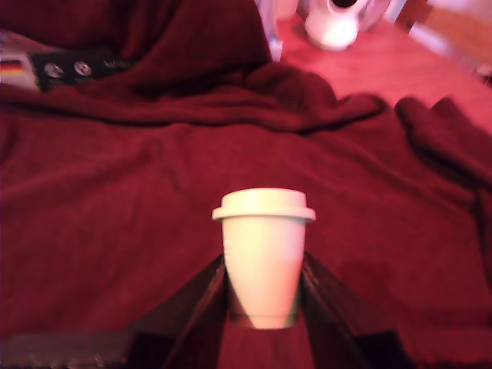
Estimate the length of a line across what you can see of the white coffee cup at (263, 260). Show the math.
Real span: about 4.2 cm
Edges: (263, 188), (263, 328)
Apparent span = 328 - 188 = 140 px
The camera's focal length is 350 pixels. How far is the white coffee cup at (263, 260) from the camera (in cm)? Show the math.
Depth = focal length * real span / apparent span = 350 * 4.2 / 140 = 10.5 cm
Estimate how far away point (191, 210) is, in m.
0.284
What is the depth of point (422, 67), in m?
0.528
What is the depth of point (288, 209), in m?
0.105
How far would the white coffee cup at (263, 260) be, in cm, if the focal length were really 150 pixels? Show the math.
Depth = focal length * real span / apparent span = 150 * 4.2 / 140 = 4.5 cm
